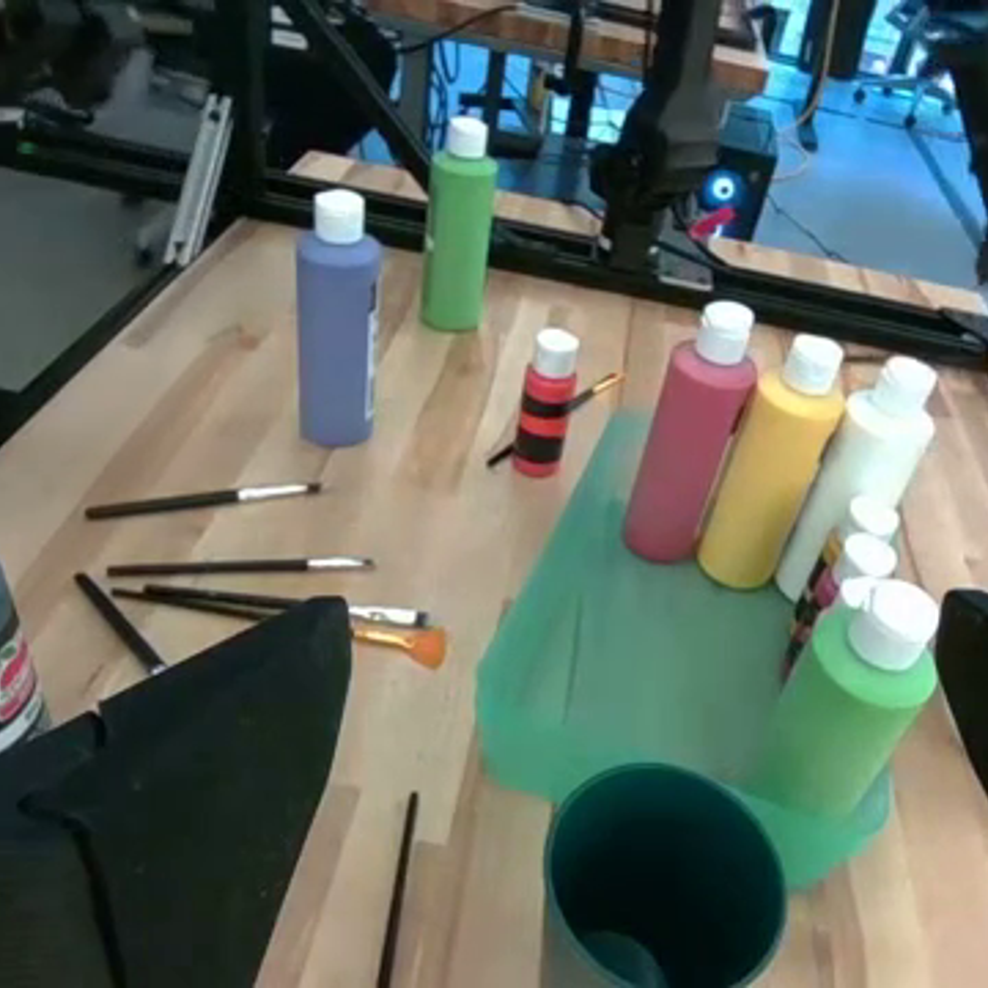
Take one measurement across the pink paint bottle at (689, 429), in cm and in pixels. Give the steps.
Physical size ≈ 4.5 cm
Edges: (655, 417), (729, 444)
Size in the image = √((729 - 655)² + (444 - 417)²) = 79 px
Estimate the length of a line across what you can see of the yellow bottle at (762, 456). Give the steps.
Physical size ≈ 4.5 cm
Edges: (734, 445), (810, 477)
Size in the image = √((810 - 734)² + (477 - 445)²) = 82 px
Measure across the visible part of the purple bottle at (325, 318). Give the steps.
Physical size ≈ 4.6 cm
Edges: (297, 318), (374, 318)
Size in the image = 374 - 297 = 77 px
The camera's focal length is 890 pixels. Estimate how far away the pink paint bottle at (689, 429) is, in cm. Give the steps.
Depth = focal length · physical size / size in the image = 890 · 4.5 / 79 = 50.7 cm
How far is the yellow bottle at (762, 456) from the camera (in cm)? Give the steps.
Depth = focal length · physical size / size in the image = 890 · 4.5 / 82 = 48.8 cm
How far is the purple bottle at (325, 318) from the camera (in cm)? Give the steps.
Depth = focal length · physical size / size in the image = 890 · 4.6 / 77 = 53.2 cm
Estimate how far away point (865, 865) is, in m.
0.427
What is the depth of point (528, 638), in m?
0.483
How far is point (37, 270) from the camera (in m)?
2.308
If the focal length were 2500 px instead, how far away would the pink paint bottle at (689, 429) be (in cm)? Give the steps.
Depth = focal length · physical size / size in the image = 2500 · 4.5 / 79 = 142.4 cm
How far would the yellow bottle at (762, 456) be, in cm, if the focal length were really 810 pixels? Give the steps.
Depth = focal length · physical size / size in the image = 810 · 4.5 / 82 = 44.5 cm
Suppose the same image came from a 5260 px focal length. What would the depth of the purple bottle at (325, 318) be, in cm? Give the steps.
Depth = focal length · physical size / size in the image = 5260 · 4.6 / 77 = 314.2 cm
